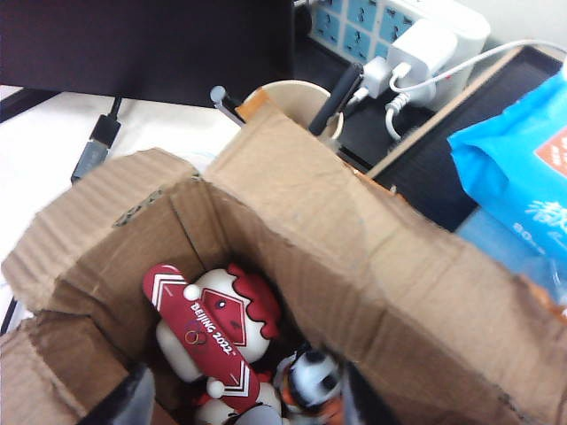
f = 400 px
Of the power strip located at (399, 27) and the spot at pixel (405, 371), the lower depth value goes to the spot at pixel (405, 371).
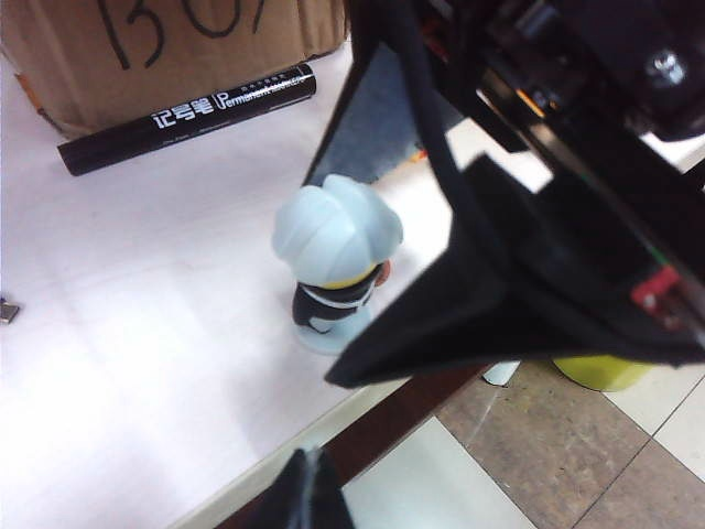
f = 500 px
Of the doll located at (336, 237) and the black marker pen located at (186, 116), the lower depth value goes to the doll.
